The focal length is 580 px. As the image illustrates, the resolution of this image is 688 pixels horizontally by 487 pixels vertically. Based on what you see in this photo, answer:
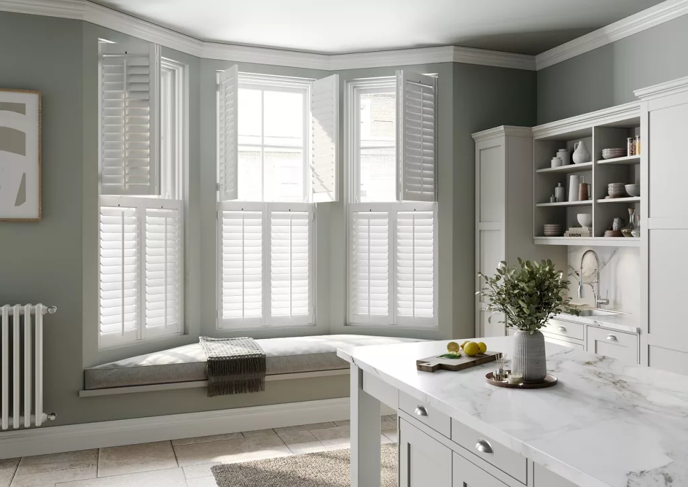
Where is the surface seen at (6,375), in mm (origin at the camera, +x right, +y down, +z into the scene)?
(-1986, 777, 3406)

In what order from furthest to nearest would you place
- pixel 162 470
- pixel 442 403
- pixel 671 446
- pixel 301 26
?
pixel 301 26, pixel 162 470, pixel 442 403, pixel 671 446

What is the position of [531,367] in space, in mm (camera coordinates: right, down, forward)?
(655, 433, 2021)

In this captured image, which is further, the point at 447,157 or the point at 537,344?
the point at 447,157

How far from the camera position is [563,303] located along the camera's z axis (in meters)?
2.05

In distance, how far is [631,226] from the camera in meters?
3.69

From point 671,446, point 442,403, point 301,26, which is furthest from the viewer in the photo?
point 301,26

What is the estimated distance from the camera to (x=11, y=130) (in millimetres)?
3564

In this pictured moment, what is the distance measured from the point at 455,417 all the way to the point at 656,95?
94.4 inches

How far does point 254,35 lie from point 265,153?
0.90 meters

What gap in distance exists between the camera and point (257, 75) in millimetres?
4699

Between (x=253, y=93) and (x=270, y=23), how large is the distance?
71cm

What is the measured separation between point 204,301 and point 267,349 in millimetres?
697

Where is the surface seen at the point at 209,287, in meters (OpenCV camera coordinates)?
(-1.05, 0.34, 4.51)

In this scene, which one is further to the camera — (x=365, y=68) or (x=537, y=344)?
(x=365, y=68)

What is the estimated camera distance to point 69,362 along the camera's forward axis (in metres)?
3.71

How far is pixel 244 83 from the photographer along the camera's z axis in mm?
4688

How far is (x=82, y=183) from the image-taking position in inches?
147

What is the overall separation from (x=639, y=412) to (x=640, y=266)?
2.23m

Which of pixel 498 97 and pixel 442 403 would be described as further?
pixel 498 97

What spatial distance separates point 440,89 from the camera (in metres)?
4.71

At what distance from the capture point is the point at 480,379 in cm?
211

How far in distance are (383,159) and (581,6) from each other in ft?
6.01
